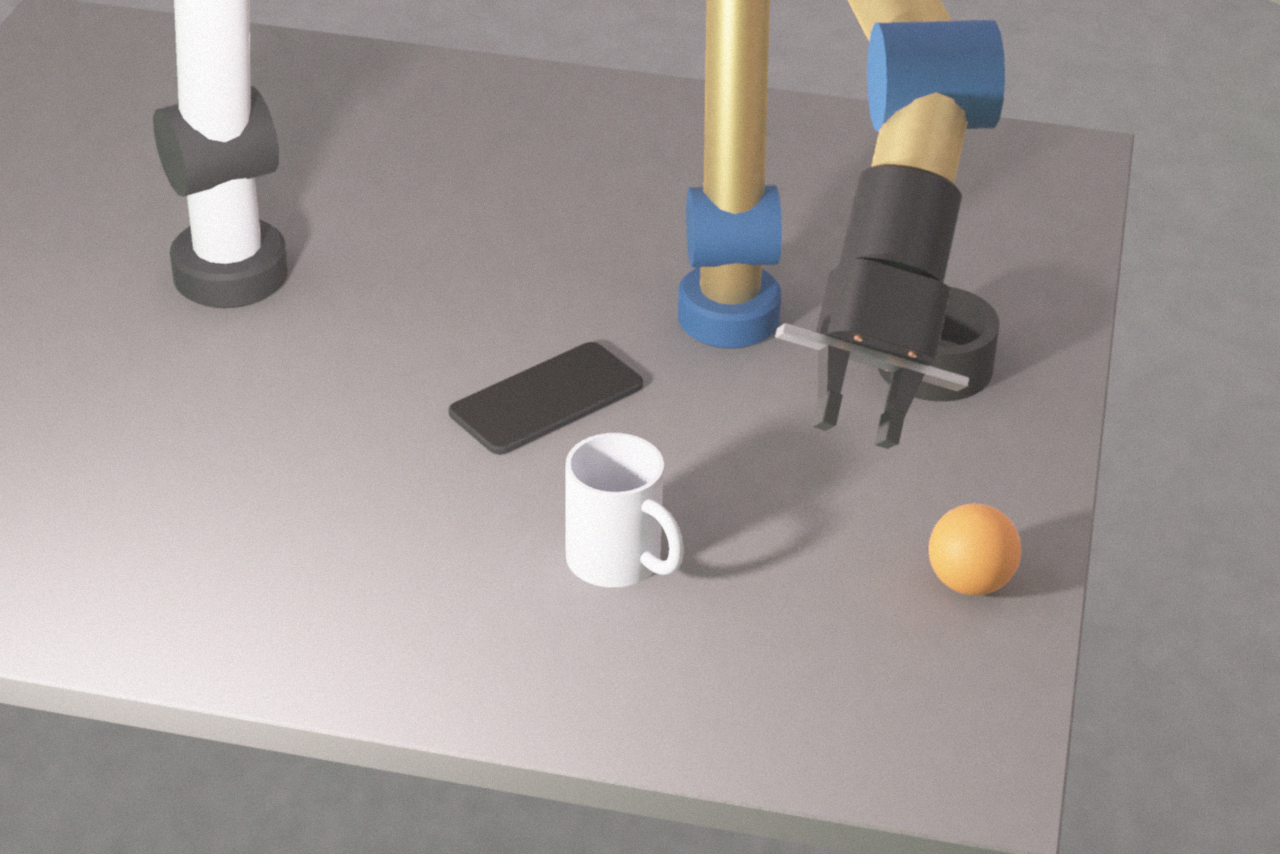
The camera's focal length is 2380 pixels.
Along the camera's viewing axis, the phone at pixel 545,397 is 6 ft out.
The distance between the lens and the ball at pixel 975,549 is 6 ft.
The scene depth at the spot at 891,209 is 5 ft.
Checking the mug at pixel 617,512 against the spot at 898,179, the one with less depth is the spot at 898,179.
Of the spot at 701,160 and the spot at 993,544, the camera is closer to the spot at 993,544.
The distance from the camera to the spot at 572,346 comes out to 6 ft.
